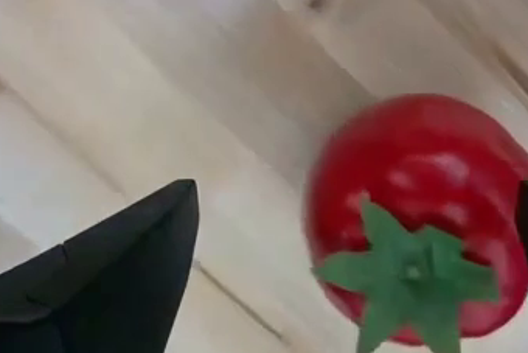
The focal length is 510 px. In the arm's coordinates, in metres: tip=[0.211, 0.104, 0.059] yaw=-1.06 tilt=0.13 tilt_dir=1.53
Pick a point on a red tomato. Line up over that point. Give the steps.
Red tomato: at (423, 154)
Going straight down, the gripper lands at: (373, 169)
Offset right in the image ≈ 0.011 m
Offset up in the image ≈ 0.004 m
Image right, in the arm's axes = (cos(yaw), sin(yaw)) = (cos(-1.06), sin(-1.06)) = (0.489, -0.872)
Image up, in the arm's axes = (-sin(yaw), cos(yaw)) = (0.872, 0.489)
Move = offset right × image right + offset up × image up = 0.011 × (0.489, -0.872) + 0.004 × (0.872, 0.489) = (0.009, -0.008) m
Goal = tip + move = (0.211, 0.104) + (0.009, -0.008) = (0.220, 0.096) m
Length of the move = √(0.009² + (-0.008)²) = 0.012 m
Lined up already (within 0.02 m)? 0.012 < 0.02, so yes
